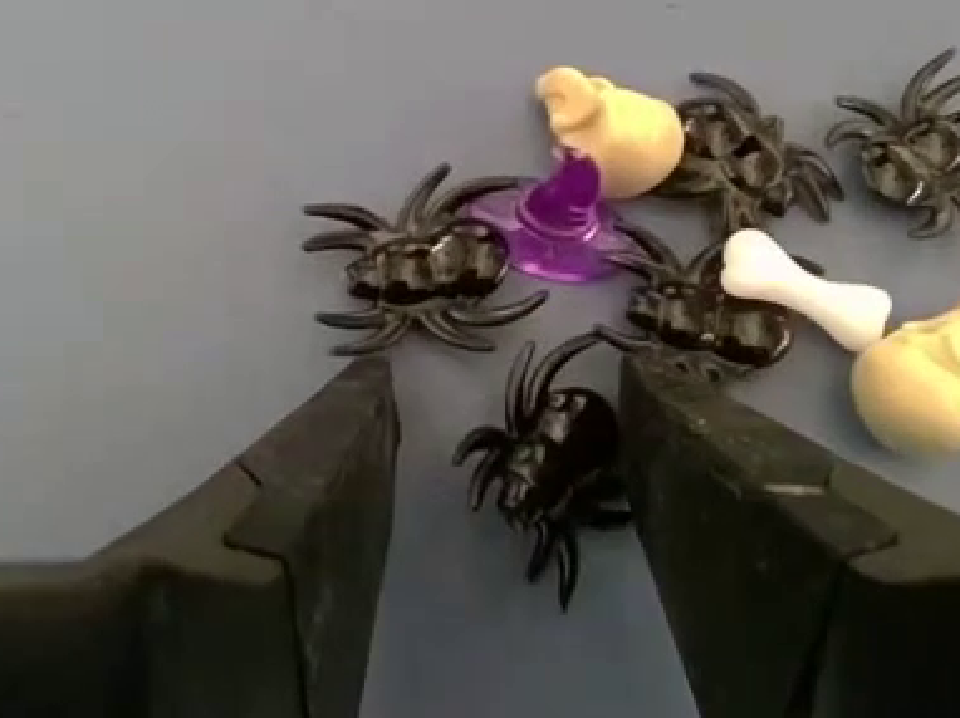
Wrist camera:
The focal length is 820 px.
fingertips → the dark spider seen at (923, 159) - 7 centimeters
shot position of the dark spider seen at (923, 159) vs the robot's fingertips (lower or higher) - higher
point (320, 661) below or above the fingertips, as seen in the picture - below
